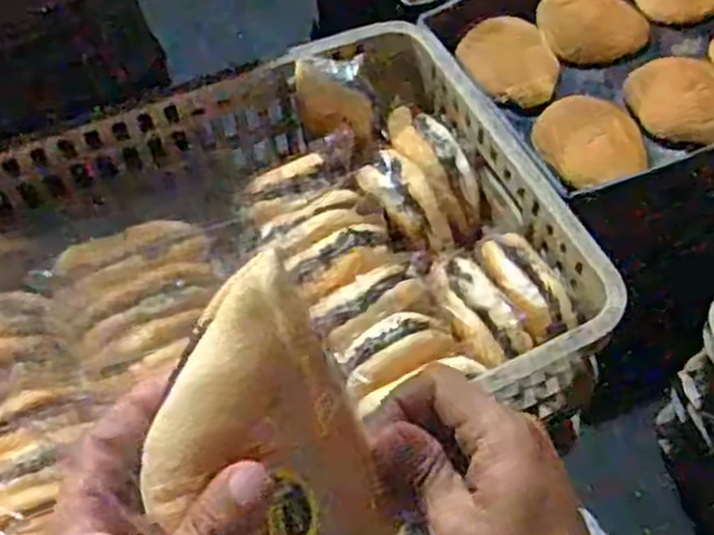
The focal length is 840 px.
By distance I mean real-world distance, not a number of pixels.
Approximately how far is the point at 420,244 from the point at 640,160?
34.8 cm

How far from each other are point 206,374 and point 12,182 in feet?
1.977

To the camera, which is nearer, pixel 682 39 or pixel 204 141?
pixel 204 141

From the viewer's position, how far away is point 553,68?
1112 mm

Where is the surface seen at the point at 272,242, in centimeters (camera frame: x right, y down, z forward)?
(-7.5, -2.3, 79.9)

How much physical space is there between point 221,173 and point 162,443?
0.619m

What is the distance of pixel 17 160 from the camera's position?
83.8cm

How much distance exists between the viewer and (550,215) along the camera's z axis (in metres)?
0.737

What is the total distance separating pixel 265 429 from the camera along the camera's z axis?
316mm

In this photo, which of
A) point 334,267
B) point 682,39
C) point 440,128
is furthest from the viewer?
point 682,39

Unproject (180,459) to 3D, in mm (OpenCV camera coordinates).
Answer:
(-62, 69, 312)

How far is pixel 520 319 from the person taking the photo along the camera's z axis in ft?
2.393

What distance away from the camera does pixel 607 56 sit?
3.568 ft

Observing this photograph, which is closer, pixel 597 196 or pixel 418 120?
pixel 418 120

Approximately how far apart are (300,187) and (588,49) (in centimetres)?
49.2

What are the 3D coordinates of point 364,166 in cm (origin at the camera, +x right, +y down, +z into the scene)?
(1.0, -10.1, 84.5)

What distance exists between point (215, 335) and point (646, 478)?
0.832m

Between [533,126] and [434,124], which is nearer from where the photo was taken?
[434,124]

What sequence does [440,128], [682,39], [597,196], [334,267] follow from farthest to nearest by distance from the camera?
[682,39] > [597,196] > [440,128] > [334,267]

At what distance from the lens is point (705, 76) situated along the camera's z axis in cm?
101.1

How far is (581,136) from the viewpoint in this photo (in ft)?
3.282

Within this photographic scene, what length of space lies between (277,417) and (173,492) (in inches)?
1.79

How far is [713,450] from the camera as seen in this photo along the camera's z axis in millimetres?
901
